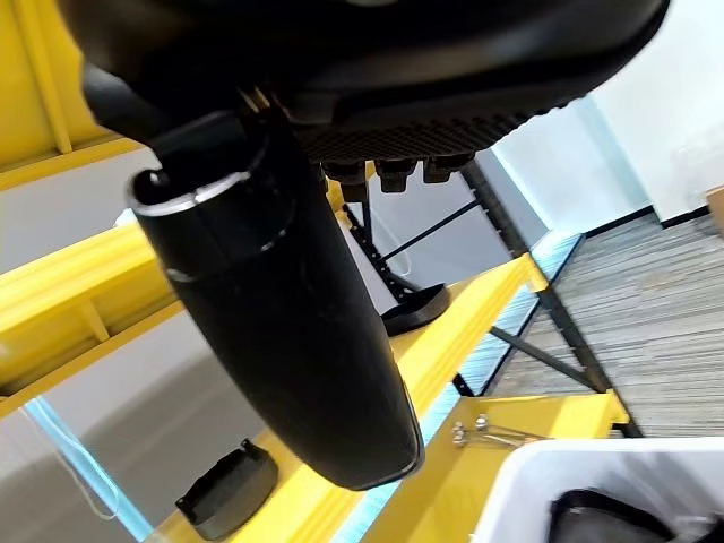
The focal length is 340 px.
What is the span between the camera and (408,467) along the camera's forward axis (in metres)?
0.087

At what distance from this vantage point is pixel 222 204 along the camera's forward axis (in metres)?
0.047

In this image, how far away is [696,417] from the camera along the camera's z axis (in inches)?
30.25

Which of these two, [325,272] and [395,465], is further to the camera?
[395,465]

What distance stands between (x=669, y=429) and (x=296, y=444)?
1.070m

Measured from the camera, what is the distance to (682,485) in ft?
1.049

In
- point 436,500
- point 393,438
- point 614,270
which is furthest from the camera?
point 614,270

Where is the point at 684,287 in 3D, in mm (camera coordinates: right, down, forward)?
(1090, 18, 1140)

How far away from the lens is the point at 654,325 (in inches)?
42.88

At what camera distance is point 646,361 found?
98.8cm

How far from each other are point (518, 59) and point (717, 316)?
1.363 meters

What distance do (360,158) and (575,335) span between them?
0.815 m

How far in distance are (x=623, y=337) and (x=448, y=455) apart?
0.751m

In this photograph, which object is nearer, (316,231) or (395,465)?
(316,231)

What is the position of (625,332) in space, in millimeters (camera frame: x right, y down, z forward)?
(887, 167, 1145)

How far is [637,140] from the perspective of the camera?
4.782ft

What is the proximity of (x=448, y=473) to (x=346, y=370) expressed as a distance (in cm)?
85.9

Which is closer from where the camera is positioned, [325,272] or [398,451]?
[325,272]

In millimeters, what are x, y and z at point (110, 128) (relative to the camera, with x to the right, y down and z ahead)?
(-35, -21, 47)

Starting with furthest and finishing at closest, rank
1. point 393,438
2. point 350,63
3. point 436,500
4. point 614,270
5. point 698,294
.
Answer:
point 614,270, point 698,294, point 436,500, point 393,438, point 350,63

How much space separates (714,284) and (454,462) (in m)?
1.032

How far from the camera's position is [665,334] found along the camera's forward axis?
103.0cm

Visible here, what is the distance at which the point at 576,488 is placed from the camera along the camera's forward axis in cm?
38.3
